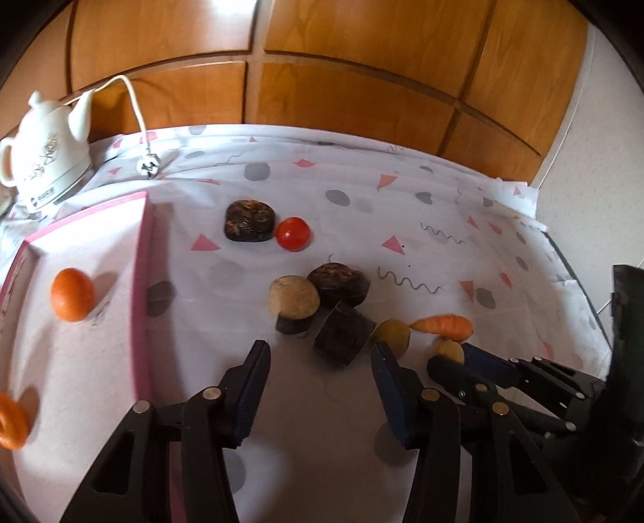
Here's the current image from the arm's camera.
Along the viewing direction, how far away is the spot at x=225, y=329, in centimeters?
14.8 centimeters

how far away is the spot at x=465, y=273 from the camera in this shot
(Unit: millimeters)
238 millimeters

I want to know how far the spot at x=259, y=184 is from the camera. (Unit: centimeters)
25.6 centimeters

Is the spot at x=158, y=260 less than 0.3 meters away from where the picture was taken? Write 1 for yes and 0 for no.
1

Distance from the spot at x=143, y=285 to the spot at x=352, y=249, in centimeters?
17.7 centimeters

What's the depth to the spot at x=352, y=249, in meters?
0.224 meters

